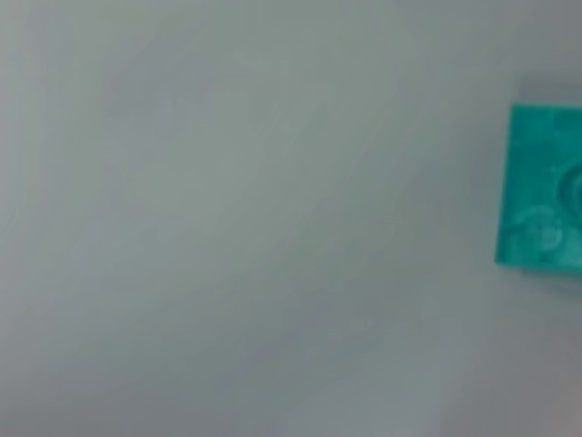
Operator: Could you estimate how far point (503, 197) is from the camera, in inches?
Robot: 8.3 in
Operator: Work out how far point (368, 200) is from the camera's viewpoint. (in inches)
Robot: 9.0 in
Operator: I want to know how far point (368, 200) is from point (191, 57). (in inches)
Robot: 2.1 in
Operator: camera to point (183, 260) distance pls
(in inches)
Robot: 9.3 in
